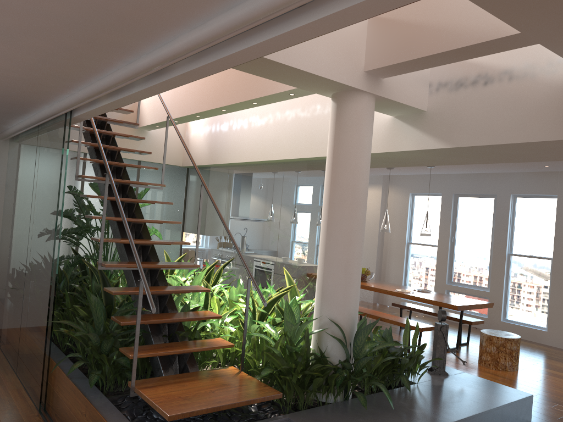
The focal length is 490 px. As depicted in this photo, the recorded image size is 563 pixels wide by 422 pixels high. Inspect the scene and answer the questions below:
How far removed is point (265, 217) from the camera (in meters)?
5.79

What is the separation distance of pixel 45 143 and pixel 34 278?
45.9 inches

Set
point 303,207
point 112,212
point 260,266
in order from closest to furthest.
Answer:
point 112,212
point 303,207
point 260,266

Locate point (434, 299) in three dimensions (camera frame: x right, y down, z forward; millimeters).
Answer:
(2058, 1186, 6552)

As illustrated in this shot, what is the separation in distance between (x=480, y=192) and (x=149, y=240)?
6.52m

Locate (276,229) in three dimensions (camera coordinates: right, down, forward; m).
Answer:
(-0.06, 0.22, 5.61)

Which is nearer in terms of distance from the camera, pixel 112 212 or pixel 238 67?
pixel 238 67

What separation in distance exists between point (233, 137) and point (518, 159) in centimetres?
341

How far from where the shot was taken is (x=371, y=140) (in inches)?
141

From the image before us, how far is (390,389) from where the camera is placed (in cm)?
385

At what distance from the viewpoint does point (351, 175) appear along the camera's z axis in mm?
3486

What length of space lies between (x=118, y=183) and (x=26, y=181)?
108 centimetres

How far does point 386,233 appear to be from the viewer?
10.2 meters

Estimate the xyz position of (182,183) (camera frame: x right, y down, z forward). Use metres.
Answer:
(-1.51, -0.42, 7.41)

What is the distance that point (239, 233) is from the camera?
6204 mm

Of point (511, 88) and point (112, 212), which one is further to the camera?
point (112, 212)

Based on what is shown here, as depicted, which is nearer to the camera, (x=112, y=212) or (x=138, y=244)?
(x=138, y=244)

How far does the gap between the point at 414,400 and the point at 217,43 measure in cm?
287

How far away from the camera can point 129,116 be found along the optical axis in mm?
6781

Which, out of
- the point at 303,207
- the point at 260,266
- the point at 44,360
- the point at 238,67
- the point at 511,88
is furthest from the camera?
the point at 260,266

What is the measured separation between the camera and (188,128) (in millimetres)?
7209

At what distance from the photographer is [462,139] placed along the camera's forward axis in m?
3.65

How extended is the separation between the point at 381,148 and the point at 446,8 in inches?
58.6
